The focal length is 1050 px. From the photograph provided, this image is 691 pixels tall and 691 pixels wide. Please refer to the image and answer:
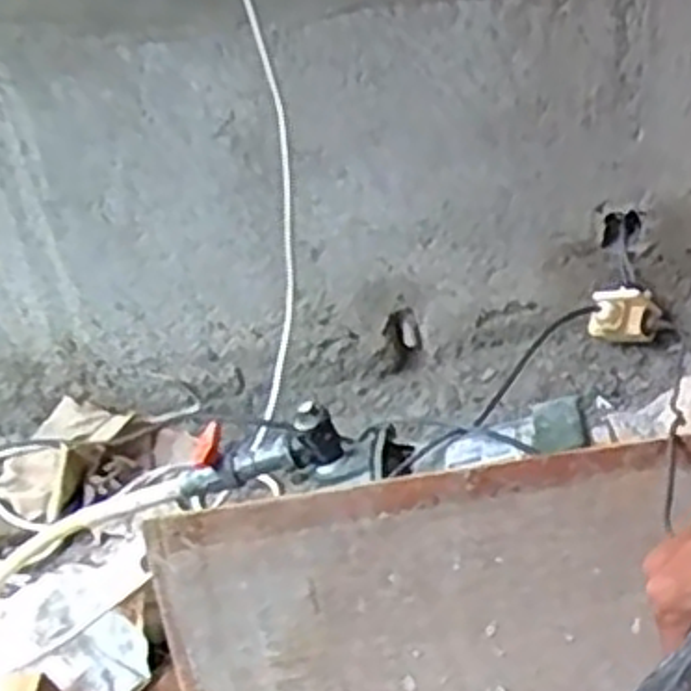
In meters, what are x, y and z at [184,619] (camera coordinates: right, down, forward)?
(-0.157, 0.267, 1.004)

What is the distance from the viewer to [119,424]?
1651 mm

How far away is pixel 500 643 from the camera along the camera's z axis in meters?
0.969

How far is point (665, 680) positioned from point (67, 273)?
1.305 metres

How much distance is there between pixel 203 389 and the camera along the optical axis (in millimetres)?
1681

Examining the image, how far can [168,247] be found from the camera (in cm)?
158.1

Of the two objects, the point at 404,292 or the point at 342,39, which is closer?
the point at 342,39

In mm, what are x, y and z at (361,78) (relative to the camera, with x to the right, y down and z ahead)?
(25, -335, 1448)

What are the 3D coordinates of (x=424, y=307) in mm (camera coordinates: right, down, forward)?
(121, -51, 1611)

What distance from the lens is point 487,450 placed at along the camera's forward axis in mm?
1096

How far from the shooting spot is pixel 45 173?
1528 mm

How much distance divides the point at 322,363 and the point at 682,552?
1178 millimetres

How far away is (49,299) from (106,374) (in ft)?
0.457

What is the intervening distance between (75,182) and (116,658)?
669 mm

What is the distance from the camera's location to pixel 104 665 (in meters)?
1.217

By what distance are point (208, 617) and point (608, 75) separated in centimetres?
89.5

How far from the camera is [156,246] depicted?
5.204ft

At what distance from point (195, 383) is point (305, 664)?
753 millimetres

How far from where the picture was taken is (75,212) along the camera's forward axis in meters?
1.557
